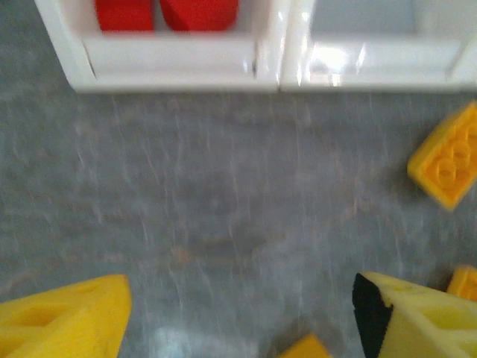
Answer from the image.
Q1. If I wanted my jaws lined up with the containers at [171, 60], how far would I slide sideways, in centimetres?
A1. Seen from the wrist camera, the containers at [171, 60] is offset from the fingertips by 3.7 cm left.

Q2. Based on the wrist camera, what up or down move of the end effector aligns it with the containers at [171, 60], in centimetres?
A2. To line the gripper up with the containers at [171, 60] in its own frame, it must move 6.1 cm up.

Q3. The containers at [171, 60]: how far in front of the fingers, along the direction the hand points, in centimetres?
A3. Along the tool axis, the containers at [171, 60] sits beyond the tool tip by 10.3 cm.

